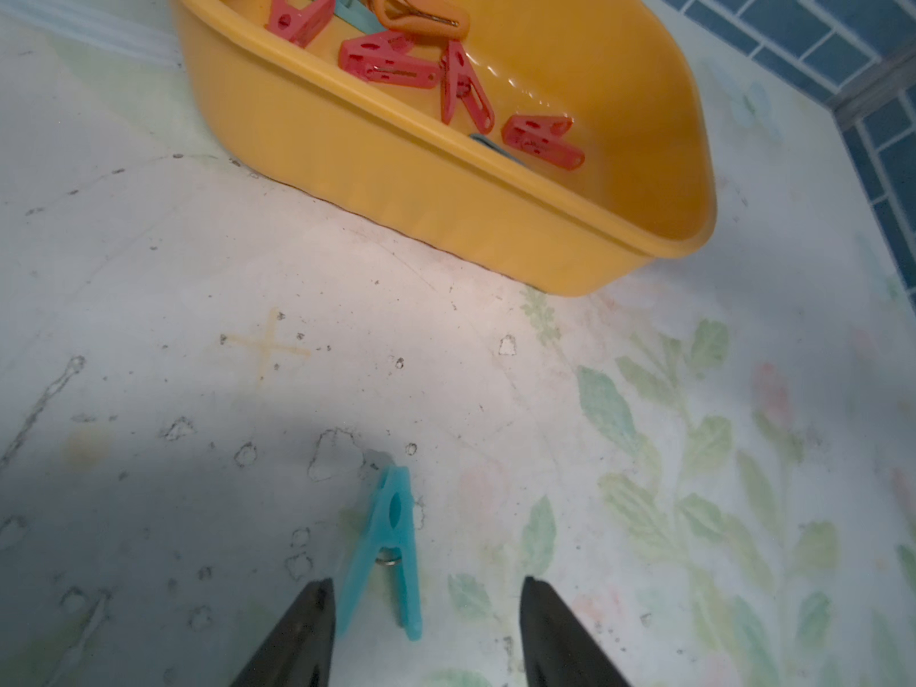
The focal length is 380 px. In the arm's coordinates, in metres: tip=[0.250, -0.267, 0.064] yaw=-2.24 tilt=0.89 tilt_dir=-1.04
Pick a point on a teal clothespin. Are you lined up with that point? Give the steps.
Teal clothespin: at (391, 533)
Spot straight below the gripper: (376, 564)
Error right in the image ≈ 0.005 m
Error up in the image ≈ 0.009 m
Image right, in the arm's axes = (cos(yaw), sin(yaw)) = (cos(-2.24), sin(-2.24)) = (-0.620, -0.784)
Image up, in the arm's axes = (-sin(yaw), cos(yaw)) = (0.784, -0.620)
Move = error right × image right + error up × image up = 0.005 × (-0.620, -0.784) + 0.009 × (0.784, -0.620) = (0.004, -0.009) m
Target = tip + move = (0.250, -0.267) + (0.004, -0.009) = (0.254, -0.276) m
Distance to move = √(0.004² + (-0.009)²) = 0.010 m
Lined up (within 0.02 m)? 0.010 < 0.02, so yes
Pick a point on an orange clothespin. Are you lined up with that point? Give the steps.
Orange clothespin: at (452, 22)
Spot straight below the gripper: (376, 564)
Error right in the image ≈ 0.031 m
Error up in the image ≈ 0.263 m
Image right, in the arm's axes = (cos(yaw), sin(yaw)) = (cos(-2.24), sin(-2.24)) = (-0.620, -0.784)
Image up, in the arm's axes = (-sin(yaw), cos(yaw)) = (0.784, -0.620)
Move = error right × image right + error up × image up = 0.031 × (-0.620, -0.784) + 0.263 × (0.784, -0.620) = (0.187, -0.187) m
Target = tip + move = (0.250, -0.267) + (0.187, -0.187) = (0.437, -0.454) m
Distance to move = √(0.187² + (-0.187)²) = 0.264 m
Lined up (within 0.02 m)? 0.264 ≥ 0.02, so no
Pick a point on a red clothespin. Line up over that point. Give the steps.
Red clothespin: at (532, 134)
Spot straight below the gripper: (376, 564)
Error right in the image ≈ 0.089 m
Error up in the image ≈ 0.218 m
Image right, in the arm's axes = (cos(yaw), sin(yaw)) = (cos(-2.24), sin(-2.24)) = (-0.620, -0.784)
Image up, in the arm's axes = (-sin(yaw), cos(yaw)) = (0.784, -0.620)
Move = error right × image right + error up × image up = 0.089 × (-0.620, -0.784) + 0.218 × (0.784, -0.620) = (0.116, -0.205) m
Target = tip + move = (0.250, -0.267) + (0.116, -0.205) = (0.366, -0.472) m
Distance to move = √(0.116² + (-0.205)²) = 0.236 m
Lined up already (within 0.02 m)? 0.236 ≥ 0.02, so no
